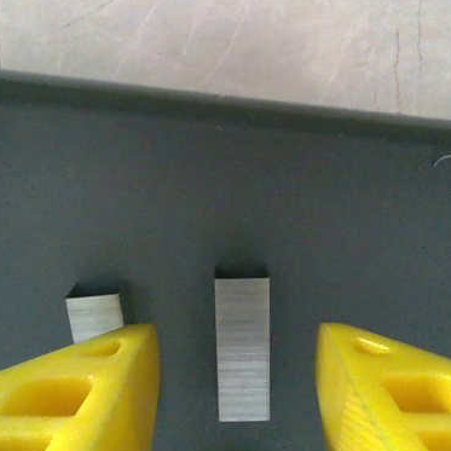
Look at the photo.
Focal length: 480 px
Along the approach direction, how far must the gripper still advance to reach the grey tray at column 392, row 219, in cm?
About 2.6 cm.
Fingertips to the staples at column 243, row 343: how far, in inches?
I estimate 0.6 in.
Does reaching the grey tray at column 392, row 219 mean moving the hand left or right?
Right, no doubt.
